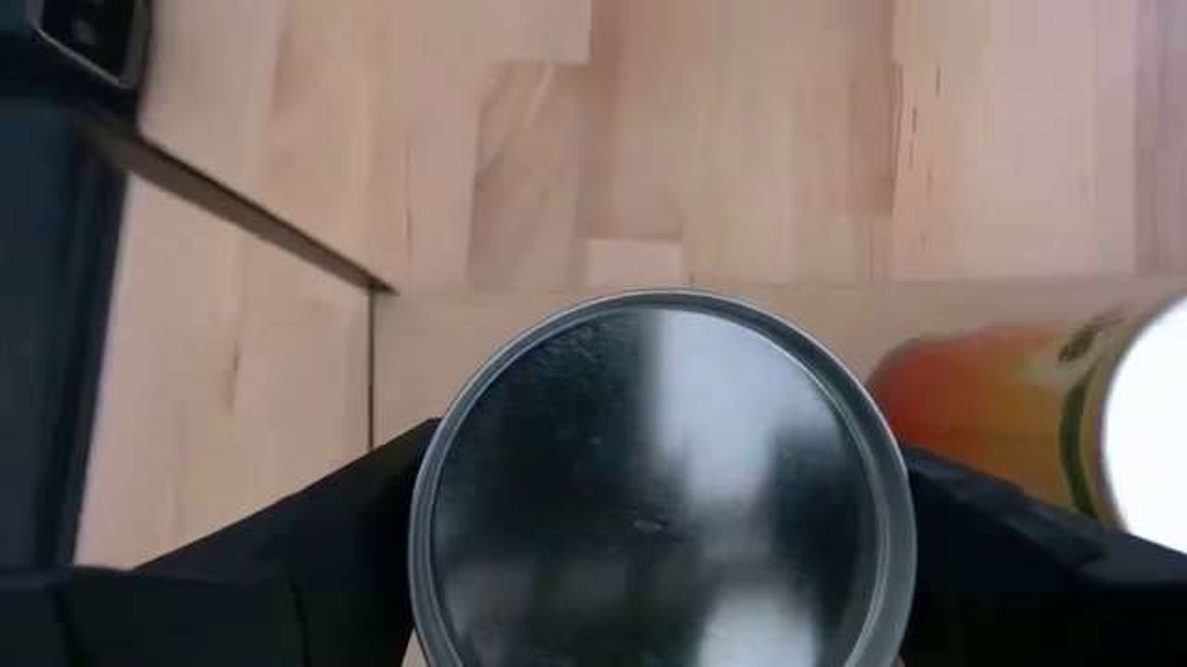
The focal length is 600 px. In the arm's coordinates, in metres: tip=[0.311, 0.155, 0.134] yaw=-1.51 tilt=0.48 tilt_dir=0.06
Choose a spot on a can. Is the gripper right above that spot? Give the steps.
Can: at (663, 486)
Going straight down, the gripper lands at: (646, 439)
Gap right in the picture ≈ 0.000 m
Gap up in the picture ≈ -0.006 m
Picture right, in the arm's axes = (cos(yaw), sin(yaw)) = (cos(-1.51), sin(-1.51)) = (0.061, -0.998)
Picture up, in the arm's axes = (-sin(yaw), cos(yaw)) = (0.998, 0.061)
Move = gap right × picture right + gap up × picture up = 0.000 × (0.061, -0.998) + (-0.006) × (0.998, 0.061) = (-0.006, 0.000) m
Target = tip + move = (0.311, 0.155) + (-0.006, 0.000) = (0.305, 0.155) m
Length of the move = √((-0.006)² + 0.000²) = 0.006 m
Lined up (within 0.02 m)? 0.006 < 0.02, so yes
